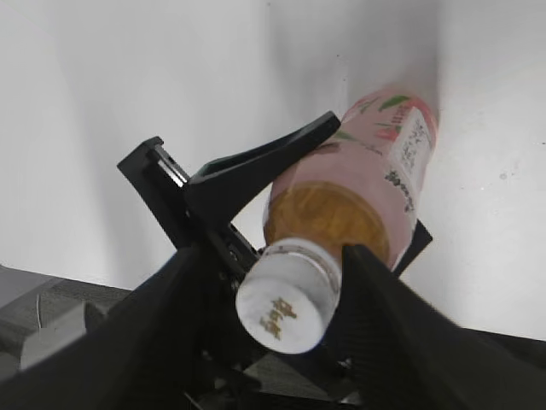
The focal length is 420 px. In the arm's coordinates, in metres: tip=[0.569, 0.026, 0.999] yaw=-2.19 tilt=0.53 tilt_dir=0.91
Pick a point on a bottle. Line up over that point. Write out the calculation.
Bottle: pixel (350, 194)
Going straight down, the gripper lands at: (326, 218)
Error right in the image: about 0.005 m
Error up in the image: about 0.006 m
Image right, in the arm's axes = (cos(yaw), sin(yaw)) = (cos(-2.19), sin(-2.19)) = (-0.580, -0.814)
Image up, in the arm's axes = (-sin(yaw), cos(yaw)) = (0.814, -0.580)
Move = error right * image right + error up * image up = 0.005 * (-0.580, -0.814) + 0.006 * (0.814, -0.580) = (0.002, -0.008) m
Target = tip + move = (0.569, 0.026) + (0.002, -0.008) = (0.571, 0.018) m
Length of the move = sqrt(0.002^2 + (-0.008)^2) = 0.008 m
Lined up before moving (within 0.02 m)? 0.008 < 0.02, so yes
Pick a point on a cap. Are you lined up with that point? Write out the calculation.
Cap: pixel (287, 301)
Going straight down, the gripper lands at: (326, 218)
Error right in the image: about 0.002 m
Error up in the image: about -0.012 m
Image right, in the arm's axes = (cos(yaw), sin(yaw)) = (cos(-2.19), sin(-2.19)) = (-0.580, -0.814)
Image up, in the arm's axes = (-sin(yaw), cos(yaw)) = (0.814, -0.580)
Move = error right * image right + error up * image up = 0.002 * (-0.580, -0.814) + (-0.012) * (0.814, -0.580) = (-0.011, 0.005) m
Target = tip + move = (0.569, 0.026) + (-0.011, 0.005) = (0.558, 0.031) m
Length of the move = sqrt((-0.011)^2 + 0.005^2) = 0.012 m
Lined up (within 0.02 m)? 0.012 < 0.02, so yes
